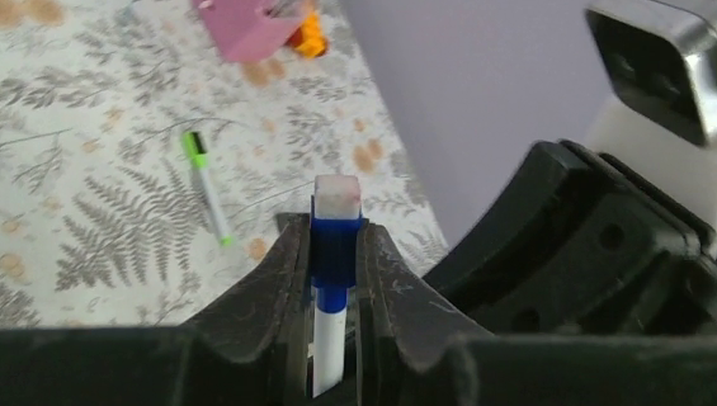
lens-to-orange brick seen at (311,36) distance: 66cm
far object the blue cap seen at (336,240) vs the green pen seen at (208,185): the green pen
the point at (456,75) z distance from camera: 79cm
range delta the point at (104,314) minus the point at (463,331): 30cm
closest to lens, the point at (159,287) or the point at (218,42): the point at (159,287)
